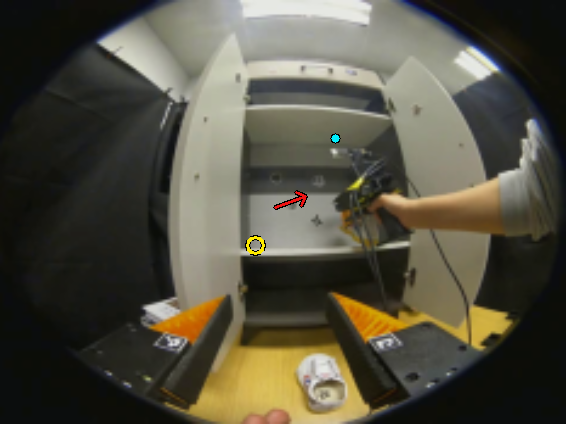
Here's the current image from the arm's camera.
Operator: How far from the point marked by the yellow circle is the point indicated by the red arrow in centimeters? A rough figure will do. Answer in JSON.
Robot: {"estimate_cm": 29}
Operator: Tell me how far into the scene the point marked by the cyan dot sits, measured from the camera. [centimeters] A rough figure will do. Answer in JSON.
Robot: {"estimate_cm": 66}
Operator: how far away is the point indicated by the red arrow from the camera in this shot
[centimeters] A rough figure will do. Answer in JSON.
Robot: {"estimate_cm": 71}
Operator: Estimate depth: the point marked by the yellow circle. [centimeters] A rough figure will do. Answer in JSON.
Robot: {"estimate_cm": 71}
